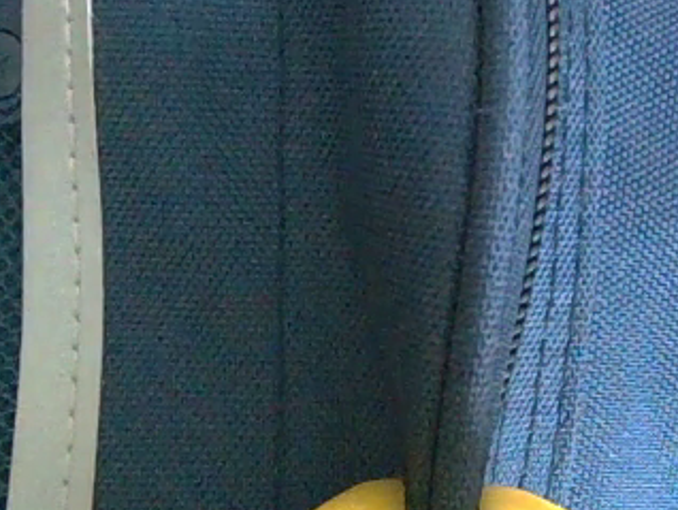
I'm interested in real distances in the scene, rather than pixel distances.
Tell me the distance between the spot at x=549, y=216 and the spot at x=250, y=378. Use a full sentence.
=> The estimated distance from the spot at x=250, y=378 to the spot at x=549, y=216 is 4.4 cm.
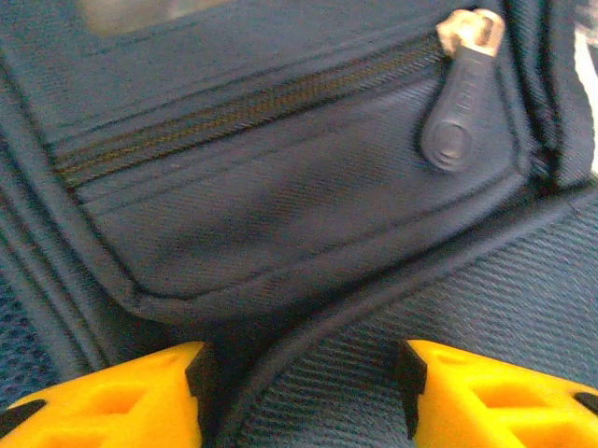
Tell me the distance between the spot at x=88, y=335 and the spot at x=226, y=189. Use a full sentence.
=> The estimated distance from the spot at x=226, y=189 to the spot at x=88, y=335 is 5.0 cm.
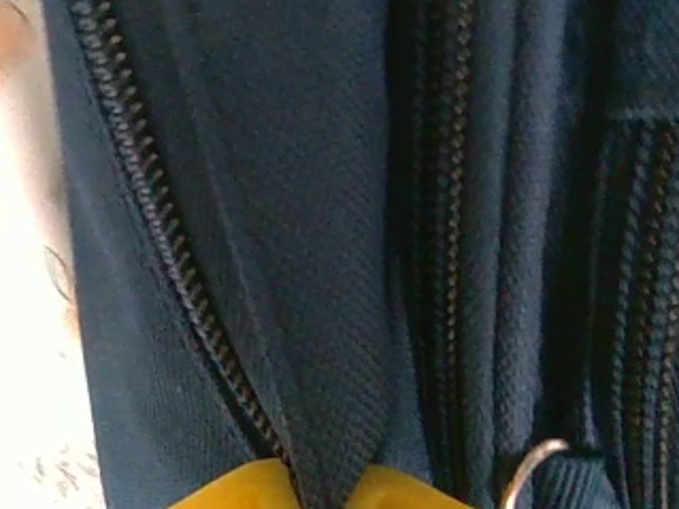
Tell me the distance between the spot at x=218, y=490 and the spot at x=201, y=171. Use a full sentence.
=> The estimated distance from the spot at x=201, y=171 to the spot at x=218, y=490 is 3.5 cm.
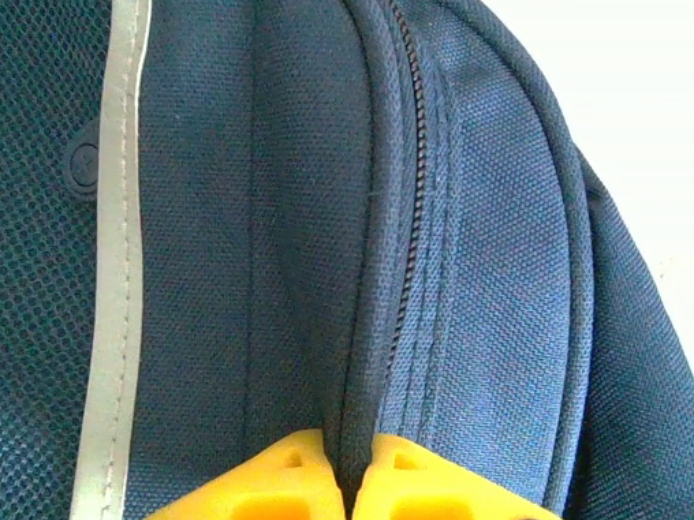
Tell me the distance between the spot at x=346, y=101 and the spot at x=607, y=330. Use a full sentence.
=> The estimated distance from the spot at x=607, y=330 to the spot at x=346, y=101 is 7.4 cm.
